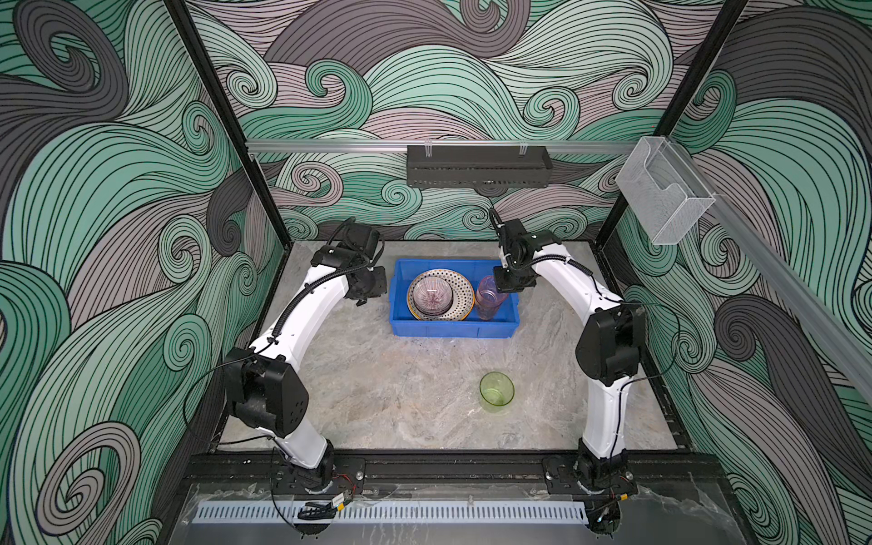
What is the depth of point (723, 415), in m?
0.76
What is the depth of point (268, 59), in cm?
80.9
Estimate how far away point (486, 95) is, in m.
0.87
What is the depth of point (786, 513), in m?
0.63
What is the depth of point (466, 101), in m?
0.89
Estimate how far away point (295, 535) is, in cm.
68.6
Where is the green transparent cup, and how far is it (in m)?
(497, 389), 0.871 m
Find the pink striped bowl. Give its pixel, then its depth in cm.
(433, 294), 98.7 cm
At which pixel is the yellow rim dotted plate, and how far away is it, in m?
(463, 290), 1.037 m
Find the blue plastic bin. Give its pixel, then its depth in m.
(407, 323), 0.968 m
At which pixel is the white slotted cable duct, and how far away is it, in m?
(203, 512), 0.710 m
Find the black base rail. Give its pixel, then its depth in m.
(206, 474), 0.763 m
